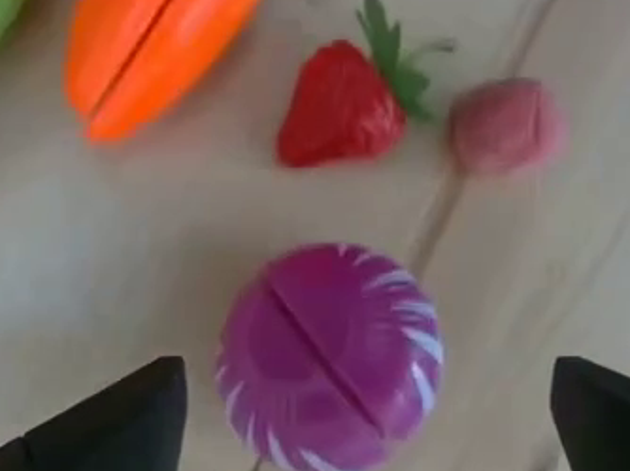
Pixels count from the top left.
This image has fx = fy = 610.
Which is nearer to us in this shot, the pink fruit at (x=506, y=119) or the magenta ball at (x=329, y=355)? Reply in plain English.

The magenta ball is nearer.

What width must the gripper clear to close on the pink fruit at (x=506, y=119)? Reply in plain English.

I'd say 3.0 centimeters.

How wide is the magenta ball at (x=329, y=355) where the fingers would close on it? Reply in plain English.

Around 5.3 centimeters, I'd say.

